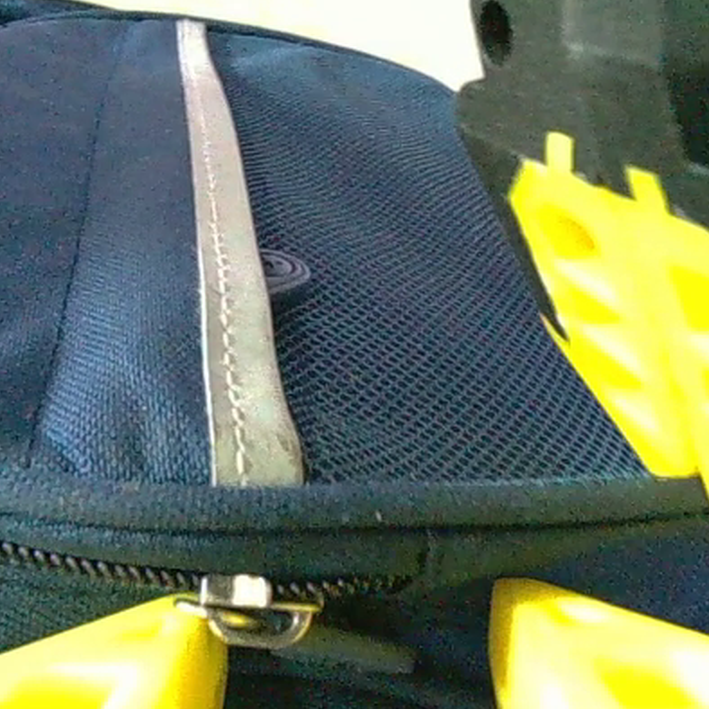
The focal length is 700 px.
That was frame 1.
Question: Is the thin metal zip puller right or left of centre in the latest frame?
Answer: Left

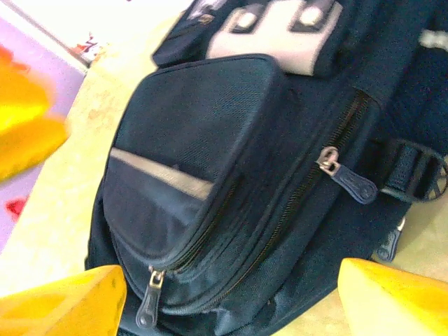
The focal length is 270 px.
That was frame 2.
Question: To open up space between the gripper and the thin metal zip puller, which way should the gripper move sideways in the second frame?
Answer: Left

